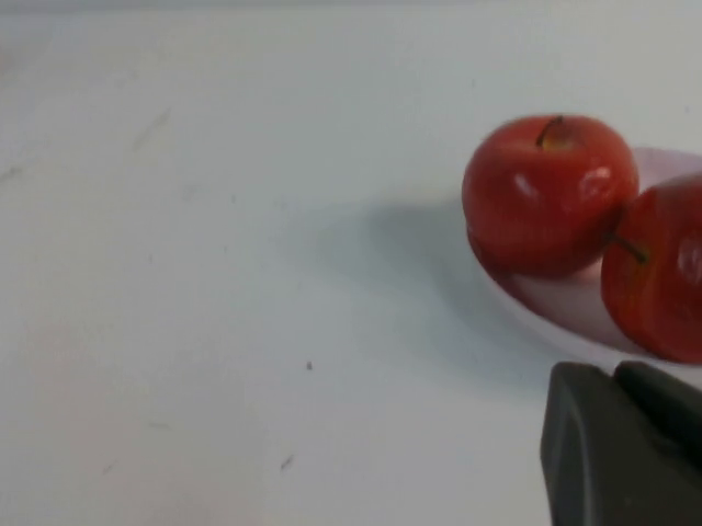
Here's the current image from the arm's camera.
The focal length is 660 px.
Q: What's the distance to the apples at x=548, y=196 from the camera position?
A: Roughly 0.286 m.
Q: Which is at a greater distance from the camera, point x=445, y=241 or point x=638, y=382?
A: Point x=445, y=241.
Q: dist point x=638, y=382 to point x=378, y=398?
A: Looks like 0.178 m.
